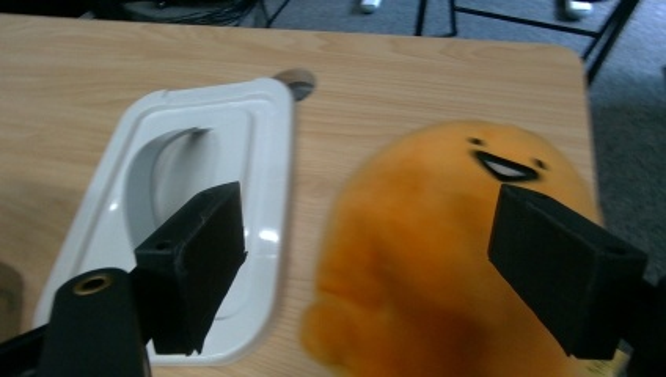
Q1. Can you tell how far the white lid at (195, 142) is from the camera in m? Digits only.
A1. 0.300

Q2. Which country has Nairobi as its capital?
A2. Kenya

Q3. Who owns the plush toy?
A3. The photo can't show that.

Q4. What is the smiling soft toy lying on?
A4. A wooden table

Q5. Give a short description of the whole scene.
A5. An orange plush toy with a smiling face lies on a light wooden table beside a white plastic lid with a handle. Two black gripper fingers reach in from the lower left and right. Behind the table there is a grey carpet with some dark metal legs and cables.

